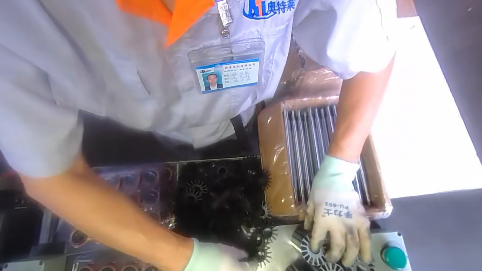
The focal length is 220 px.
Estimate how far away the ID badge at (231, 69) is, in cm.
30.5
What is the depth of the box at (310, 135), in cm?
52.6
